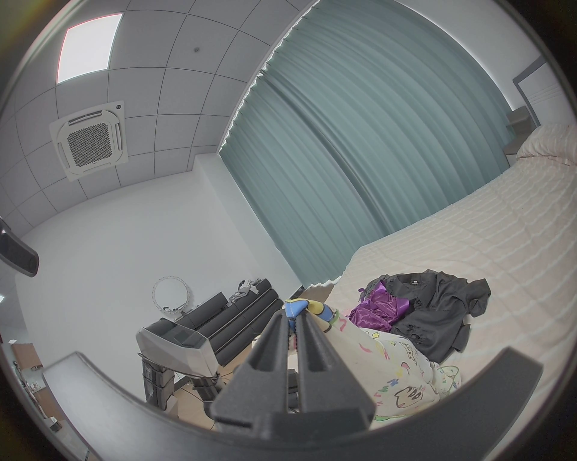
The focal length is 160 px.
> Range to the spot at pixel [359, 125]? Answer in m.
1.190 m
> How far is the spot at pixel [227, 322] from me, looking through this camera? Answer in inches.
64.2 in
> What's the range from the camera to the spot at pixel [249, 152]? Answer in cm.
214.0 cm
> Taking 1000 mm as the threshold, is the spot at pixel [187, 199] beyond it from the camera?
yes
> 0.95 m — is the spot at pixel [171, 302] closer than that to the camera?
no
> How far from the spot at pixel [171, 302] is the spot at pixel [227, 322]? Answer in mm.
801 mm
